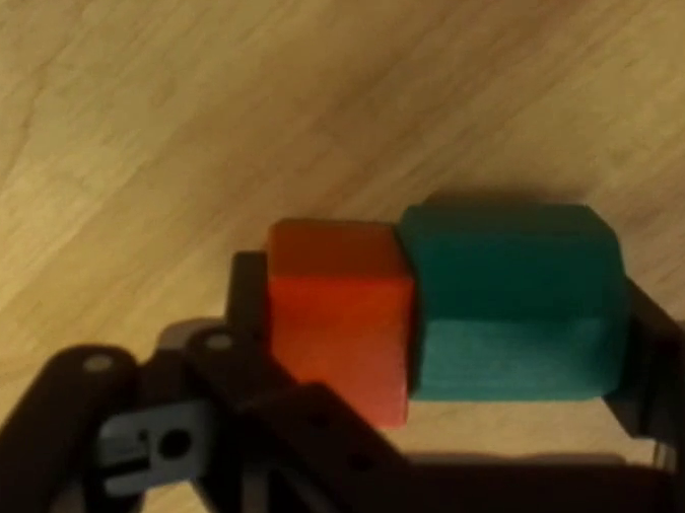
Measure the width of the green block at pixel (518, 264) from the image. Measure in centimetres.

Approx. 3.8 cm.

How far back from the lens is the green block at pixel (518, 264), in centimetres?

Approx. 13.8 cm.

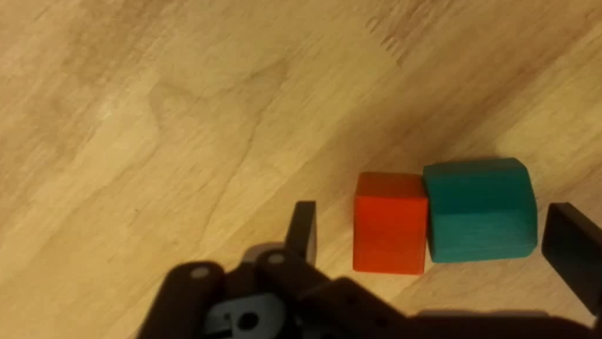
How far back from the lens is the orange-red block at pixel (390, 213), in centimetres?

Approx. 16.0 cm.

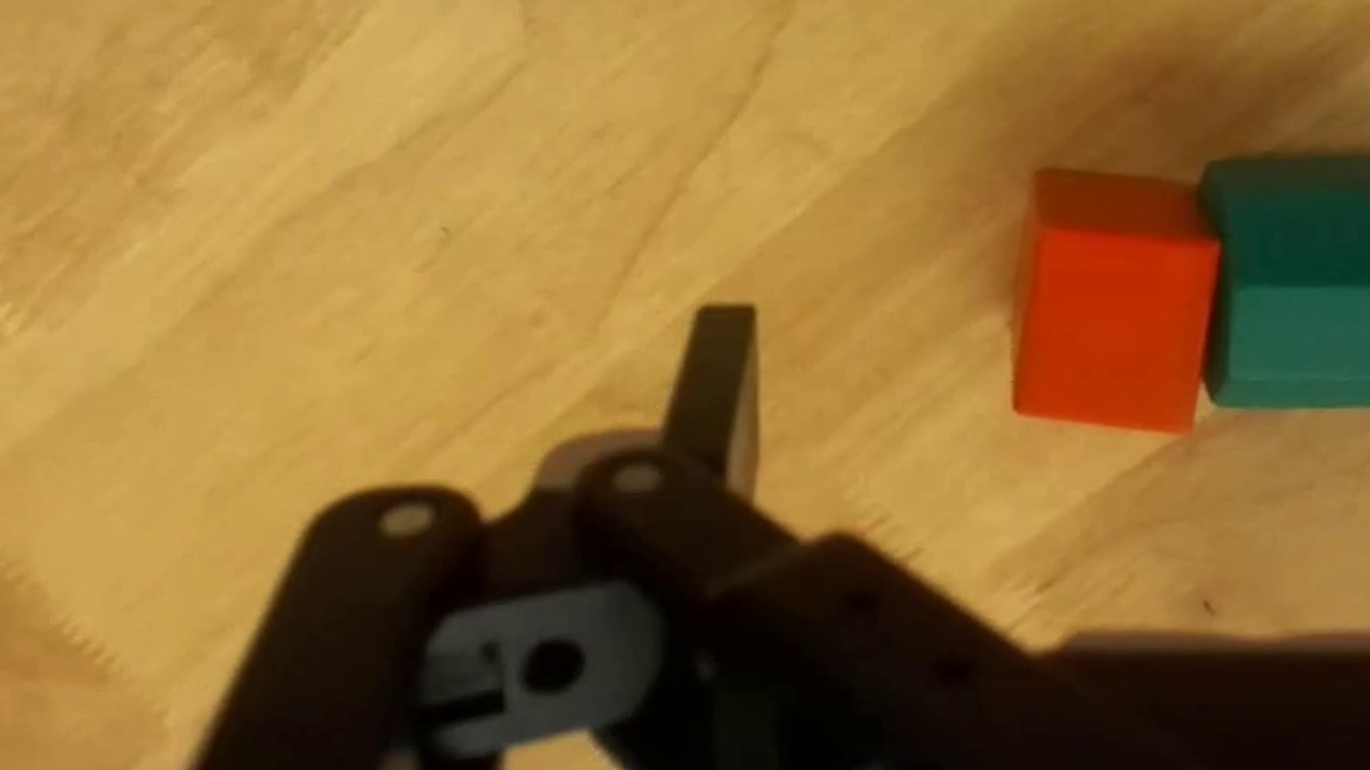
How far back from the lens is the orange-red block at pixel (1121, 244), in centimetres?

Approx. 19.1 cm.

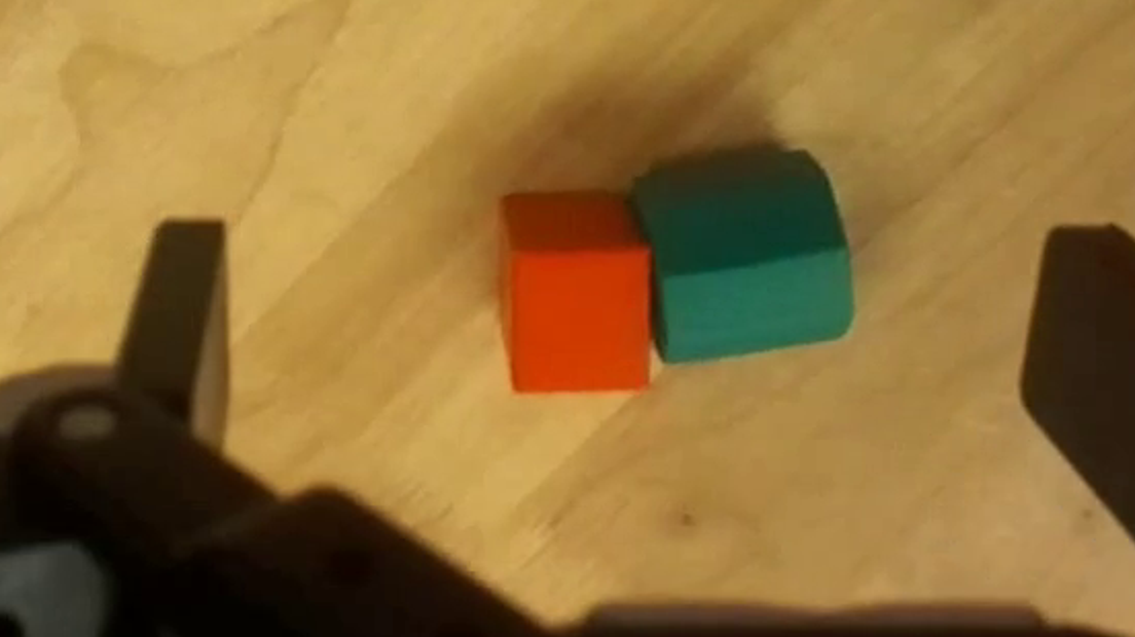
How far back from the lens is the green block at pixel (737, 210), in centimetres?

Approx. 30.4 cm.

